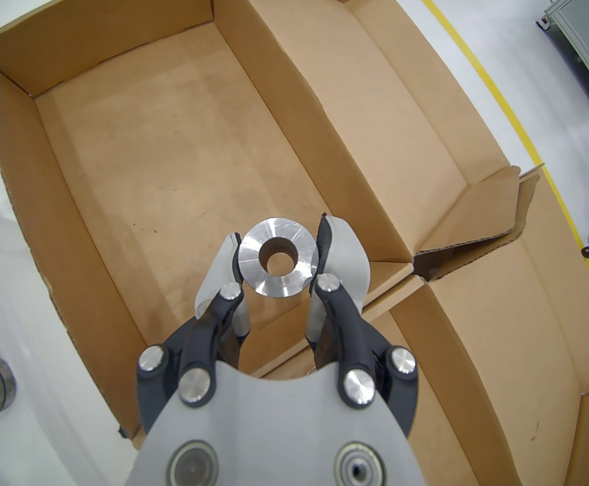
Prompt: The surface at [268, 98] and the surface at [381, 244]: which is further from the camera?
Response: The surface at [268, 98]

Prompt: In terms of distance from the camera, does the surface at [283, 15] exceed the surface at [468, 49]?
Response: Nope

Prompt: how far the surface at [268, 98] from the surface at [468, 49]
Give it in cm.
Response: 161.8 centimeters

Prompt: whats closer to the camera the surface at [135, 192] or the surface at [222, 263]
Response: The surface at [222, 263]

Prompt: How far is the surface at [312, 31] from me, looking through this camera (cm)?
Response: 19.2 centimeters

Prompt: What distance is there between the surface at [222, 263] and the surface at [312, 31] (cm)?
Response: 22.5 centimeters

